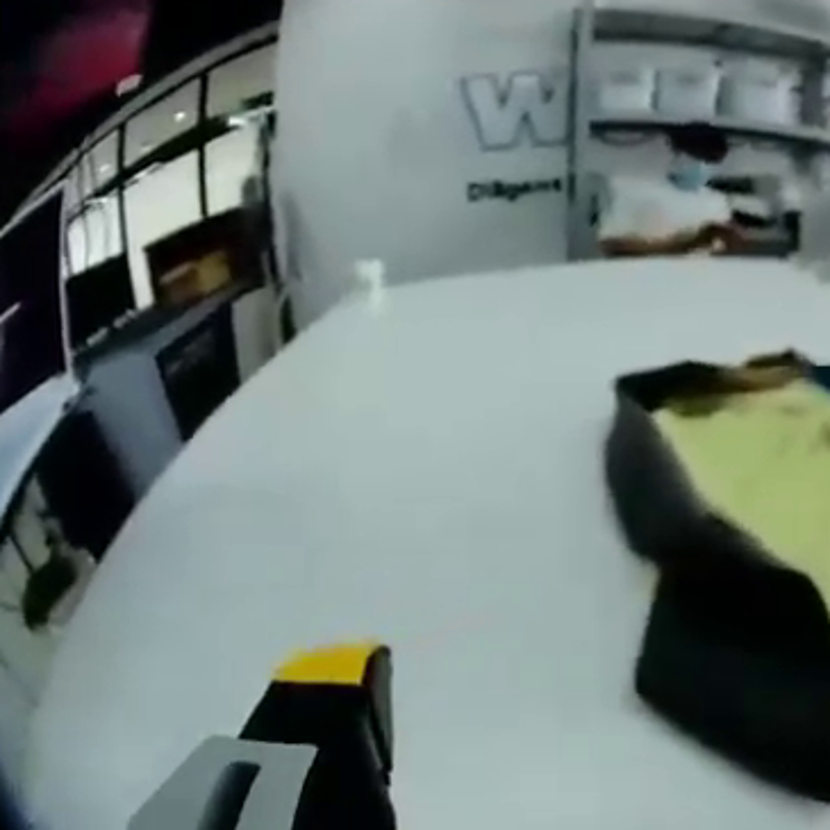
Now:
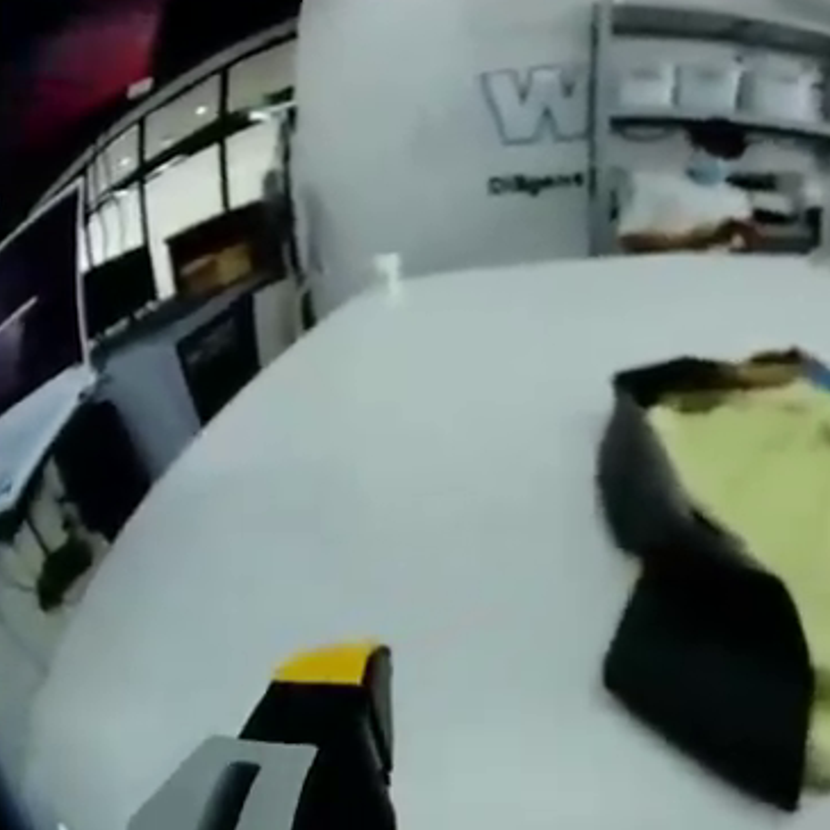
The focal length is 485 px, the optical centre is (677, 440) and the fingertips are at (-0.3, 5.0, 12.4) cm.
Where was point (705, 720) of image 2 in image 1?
[739, 719]
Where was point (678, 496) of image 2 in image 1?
[693, 499]
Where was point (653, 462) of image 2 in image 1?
[664, 466]
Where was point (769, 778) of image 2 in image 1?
[805, 773]
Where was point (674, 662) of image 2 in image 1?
[698, 665]
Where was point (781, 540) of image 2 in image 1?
[794, 539]
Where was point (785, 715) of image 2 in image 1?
[818, 711]
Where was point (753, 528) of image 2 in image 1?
[768, 528]
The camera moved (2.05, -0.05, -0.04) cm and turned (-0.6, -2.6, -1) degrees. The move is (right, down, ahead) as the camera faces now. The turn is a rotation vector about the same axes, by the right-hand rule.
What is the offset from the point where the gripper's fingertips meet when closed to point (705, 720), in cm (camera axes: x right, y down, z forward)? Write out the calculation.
Same point in image 1: (739, 719)
Lens distortion: too large to triangulate
Depth ≈ 17.8 cm
Right of the camera ≈ 1.2 cm
Down from the camera ≈ 11.7 cm
Offset = (right, down, depth) - fingertips = (1.2, 11.7, 17.8) - (-0.3, 5.0, 12.4) = (1.5, 6.7, 5.4) cm
Would closing now pinch that exact spot? no
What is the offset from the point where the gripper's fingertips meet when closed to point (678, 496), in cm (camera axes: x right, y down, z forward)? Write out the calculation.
Same point in image 1: (693, 499)
Lens distortion: small
With the camera's turn undone = (693, 499) rotated by (0.6, 2.6, 1) degrees = (714, 494)
Disparity in x = 714 - 678 = 36 px
Pixels from centre = 714 - 677 = 37 px
Depth = (focal length · move right - pixels from centre · move ahead) / disparity = (485 · 2.05 - 37 · (-0.04)) / 36 = (994.25 - (-1.48)) / 36 = 995.73 / 36 = 27.7 cm
Right of the camera = (x - centre x) · depth / focal length = (678 - 677) · 27.7 / 485 = 0.1 cm
Down from the camera = (y - centre y) · depth / focal length = (496 - 440) · 27.7 / 485 = 3.2 cm
Offset = (right, down, depth) - fingertips = (0.1, 3.2, 27.7) - (-0.3, 5.0, 12.4) = (0.4, -1.8, 15.3) cm
Would closing now pinch that exact spot? no
